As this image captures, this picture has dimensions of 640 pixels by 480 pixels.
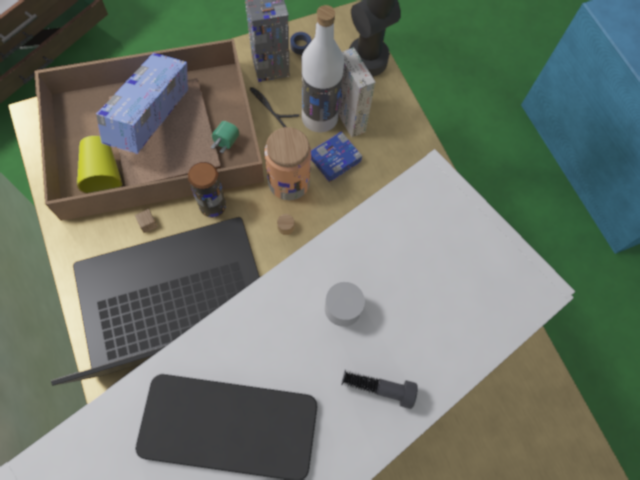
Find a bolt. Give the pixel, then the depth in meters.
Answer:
(383, 388), 0.531 meters

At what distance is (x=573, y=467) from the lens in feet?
3.246

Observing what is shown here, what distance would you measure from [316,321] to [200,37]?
70.37 inches

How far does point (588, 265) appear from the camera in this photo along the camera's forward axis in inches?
72.02

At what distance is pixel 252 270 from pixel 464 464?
0.502m

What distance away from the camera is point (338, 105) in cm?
116.9

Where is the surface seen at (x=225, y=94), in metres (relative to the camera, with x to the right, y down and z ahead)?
(-0.201, -0.310, 1.240)

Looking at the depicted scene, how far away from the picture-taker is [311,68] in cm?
104.1

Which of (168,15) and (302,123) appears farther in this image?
(168,15)

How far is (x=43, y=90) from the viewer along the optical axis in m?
1.172

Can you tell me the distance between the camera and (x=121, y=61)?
1.184 meters

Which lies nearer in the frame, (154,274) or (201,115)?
(154,274)

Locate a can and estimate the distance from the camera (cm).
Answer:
(207, 189), 102.2 cm

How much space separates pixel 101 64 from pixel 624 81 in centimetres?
131.3

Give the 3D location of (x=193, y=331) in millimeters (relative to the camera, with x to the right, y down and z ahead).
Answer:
(-123, 89, 564)

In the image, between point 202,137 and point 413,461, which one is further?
point 202,137

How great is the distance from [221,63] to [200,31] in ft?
3.150

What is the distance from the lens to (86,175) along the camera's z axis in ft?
3.518

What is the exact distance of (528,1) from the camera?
2.222m
